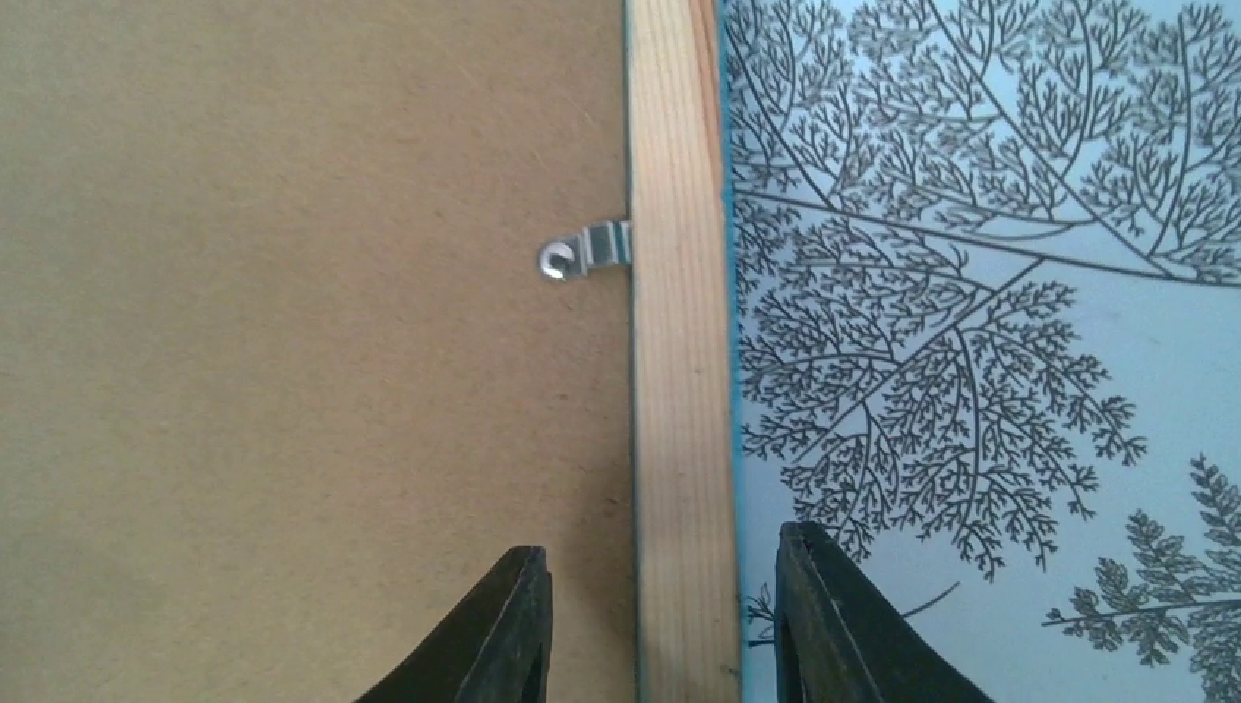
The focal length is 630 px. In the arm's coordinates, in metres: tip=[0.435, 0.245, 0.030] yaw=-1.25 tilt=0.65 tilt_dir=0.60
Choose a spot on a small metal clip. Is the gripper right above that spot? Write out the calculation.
Small metal clip: pixel (591, 249)
Where the gripper would land: (649, 570)
Error right in the picture: about -0.010 m
Error up in the picture: about 0.057 m
Picture right, in the arm's axes = (cos(yaw), sin(yaw)) = (cos(-1.25), sin(-1.25)) = (0.315, -0.949)
Picture up, in the arm's axes = (-sin(yaw), cos(yaw)) = (0.949, 0.315)
Move = error right * picture right + error up * picture up = -0.010 * (0.315, -0.949) + 0.057 * (0.949, 0.315) = (0.051, 0.027) m
Goal = tip + move = (0.435, 0.245) + (0.051, 0.027) = (0.486, 0.272) m
Length of the move = sqrt(0.051^2 + 0.027^2) = 0.058 m
Lined up (within 0.02 m)? 0.058 >= 0.02, so no
